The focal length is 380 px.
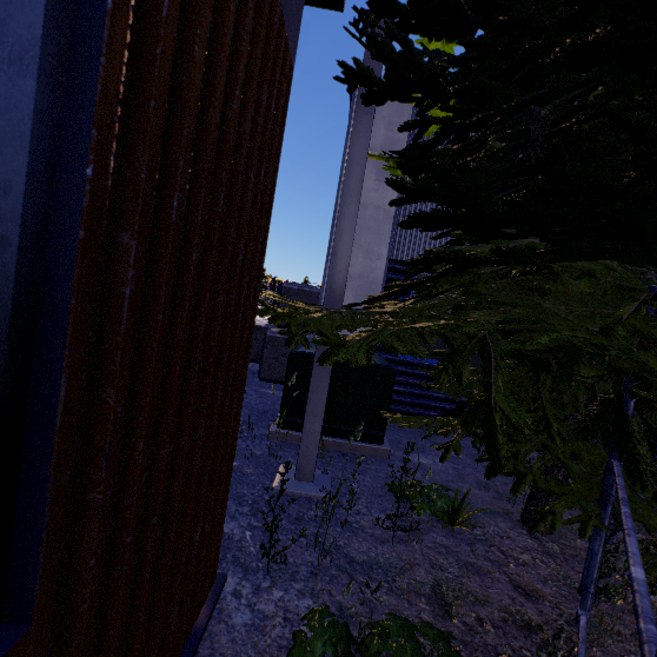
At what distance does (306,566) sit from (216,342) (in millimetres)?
1891

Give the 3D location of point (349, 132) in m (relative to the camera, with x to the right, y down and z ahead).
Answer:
(0.33, -3.04, 5.93)

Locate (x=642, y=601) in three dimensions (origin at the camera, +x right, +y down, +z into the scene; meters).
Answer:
(0.84, 0.73, 0.95)

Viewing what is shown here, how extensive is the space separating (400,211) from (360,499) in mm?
4541

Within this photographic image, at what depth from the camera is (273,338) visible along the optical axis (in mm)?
7172

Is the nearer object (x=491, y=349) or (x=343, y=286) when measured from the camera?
(x=491, y=349)

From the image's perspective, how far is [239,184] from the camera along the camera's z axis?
4.93 feet

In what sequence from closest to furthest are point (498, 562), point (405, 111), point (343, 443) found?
point (498, 562) < point (343, 443) < point (405, 111)

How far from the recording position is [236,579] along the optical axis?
2.36 meters

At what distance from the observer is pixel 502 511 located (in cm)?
356

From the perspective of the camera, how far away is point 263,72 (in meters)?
1.58

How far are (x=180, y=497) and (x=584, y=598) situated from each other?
8.66 feet

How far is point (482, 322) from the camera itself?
199 cm

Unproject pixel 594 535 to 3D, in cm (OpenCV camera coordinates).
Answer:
(174, 136, 236)

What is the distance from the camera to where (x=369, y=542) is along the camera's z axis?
9.35 feet

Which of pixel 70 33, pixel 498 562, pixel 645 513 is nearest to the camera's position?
pixel 70 33

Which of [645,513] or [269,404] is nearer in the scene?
[645,513]

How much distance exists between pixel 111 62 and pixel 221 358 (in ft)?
3.69

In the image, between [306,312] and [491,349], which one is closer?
[491,349]

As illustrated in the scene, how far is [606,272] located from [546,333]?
150 centimetres

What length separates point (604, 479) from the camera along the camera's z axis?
2.35 meters

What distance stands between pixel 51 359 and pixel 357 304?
3.51 metres

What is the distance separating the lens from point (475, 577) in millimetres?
2638
